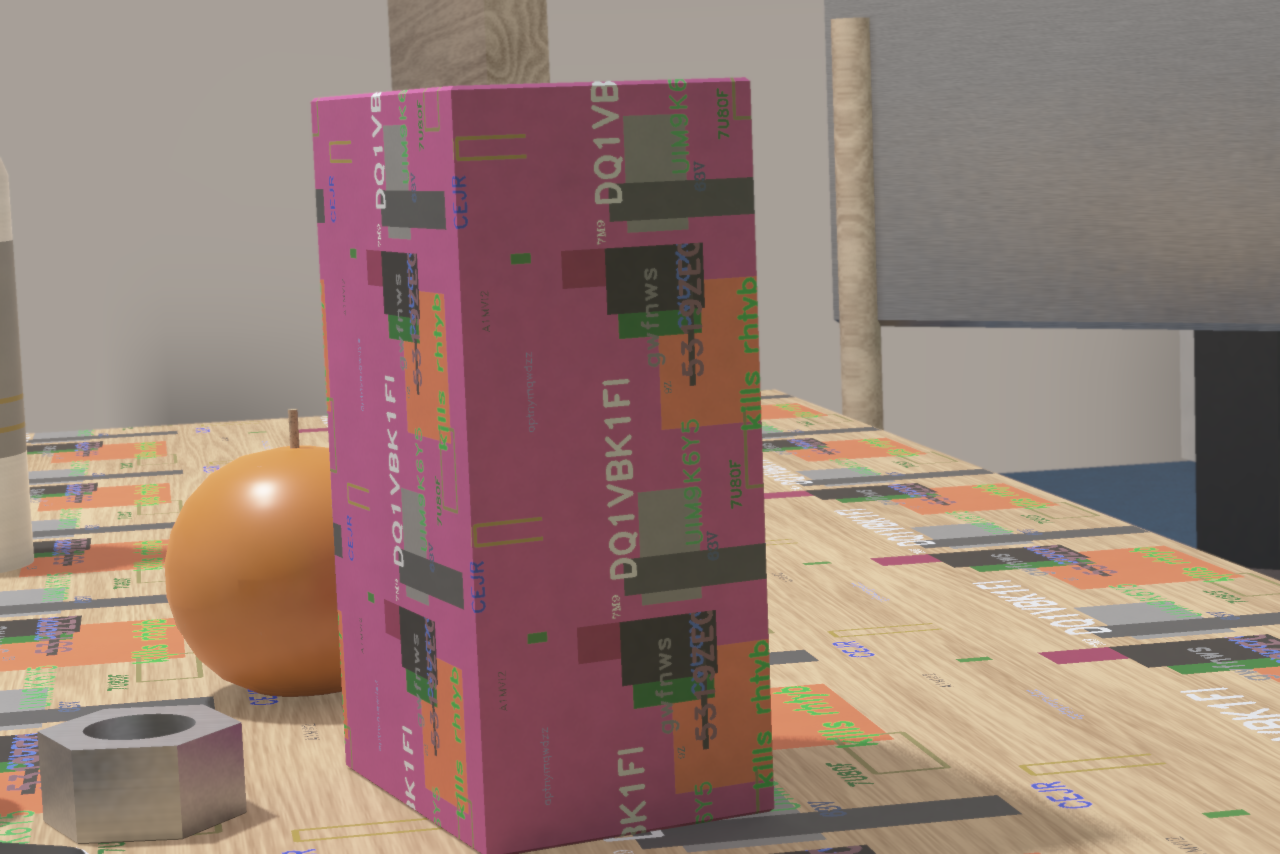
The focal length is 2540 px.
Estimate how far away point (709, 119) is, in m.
0.52
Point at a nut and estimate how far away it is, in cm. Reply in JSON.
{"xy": [142, 773], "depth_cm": 53.4}
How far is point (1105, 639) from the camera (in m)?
0.70
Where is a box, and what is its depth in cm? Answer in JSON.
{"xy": [547, 454], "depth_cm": 51.0}
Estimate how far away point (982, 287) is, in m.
1.67
